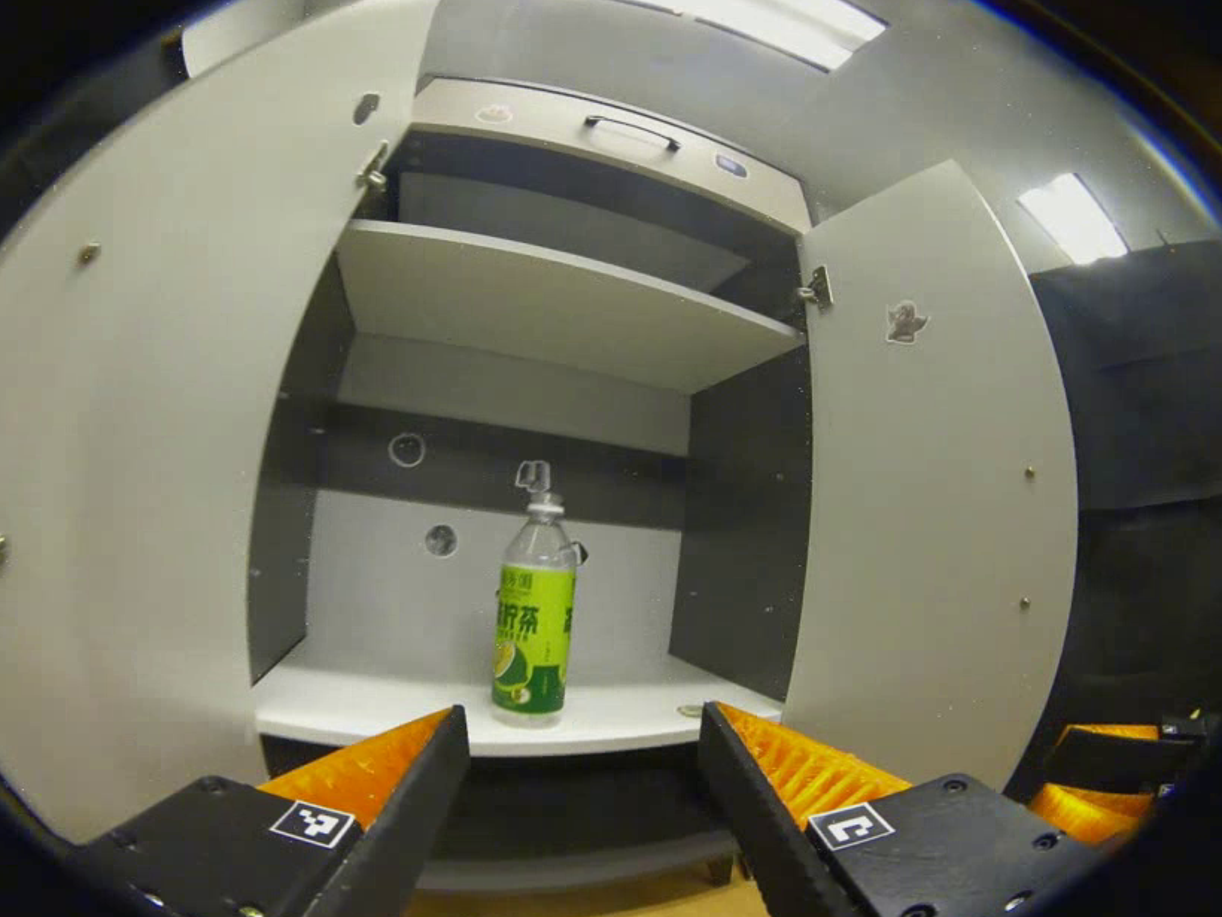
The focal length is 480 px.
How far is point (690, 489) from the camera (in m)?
0.644
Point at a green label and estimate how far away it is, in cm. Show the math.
Location: (534, 637)
Endpoints: (495, 637), (568, 642)
Size in the image = √((568 - 495)² + (642 - 637)²) = 73 px
Actual size ≈ 5.6 cm
Depth = focal length · actual size / size in the image = 480 · 5.6 / 73 = 36.8 cm
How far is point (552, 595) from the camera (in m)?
0.348
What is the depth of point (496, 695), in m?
0.346
